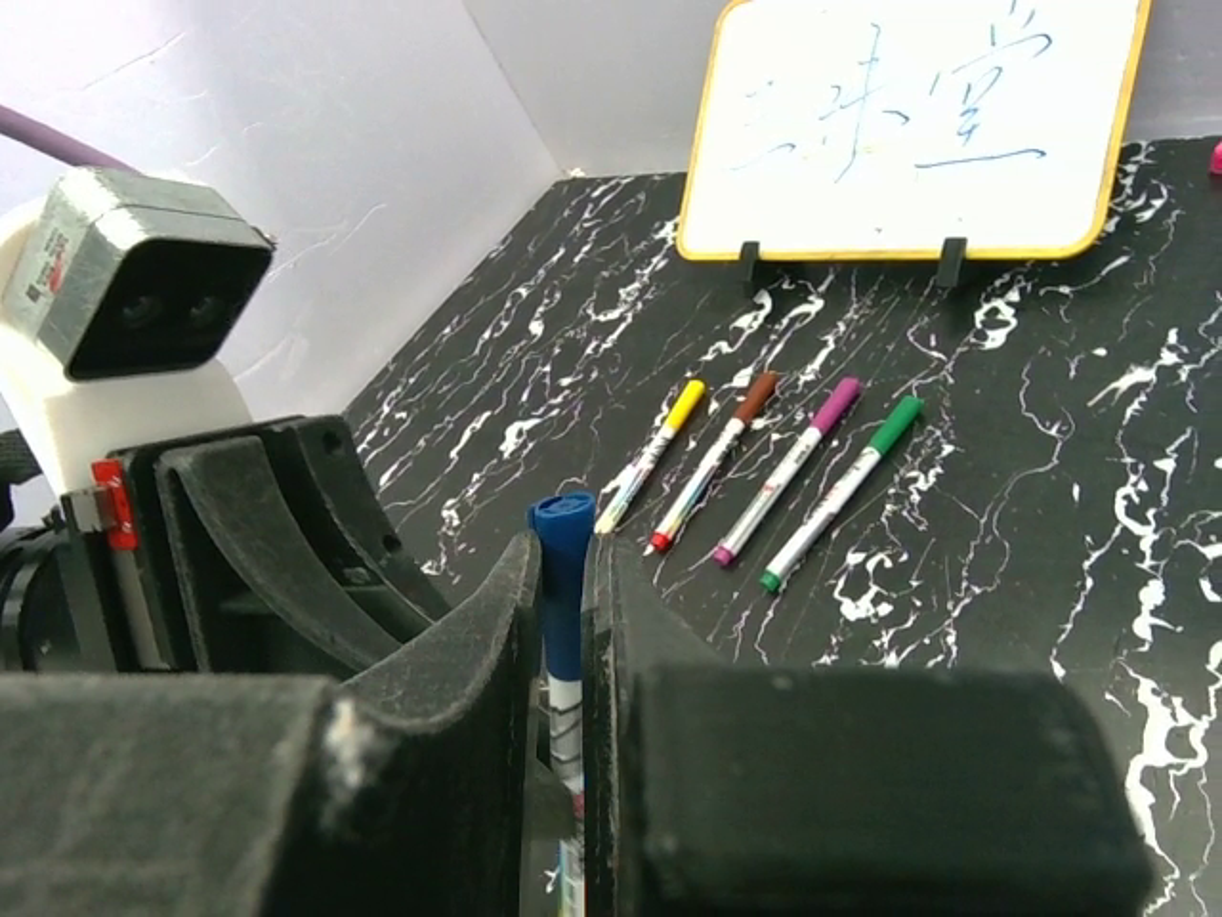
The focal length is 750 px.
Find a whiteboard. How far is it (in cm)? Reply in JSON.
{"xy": [871, 128], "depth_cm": 50.9}
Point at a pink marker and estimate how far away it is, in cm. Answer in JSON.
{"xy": [846, 392], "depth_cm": 45.5}
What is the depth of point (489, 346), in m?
0.711
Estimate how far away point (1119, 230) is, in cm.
45.1
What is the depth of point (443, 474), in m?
0.610
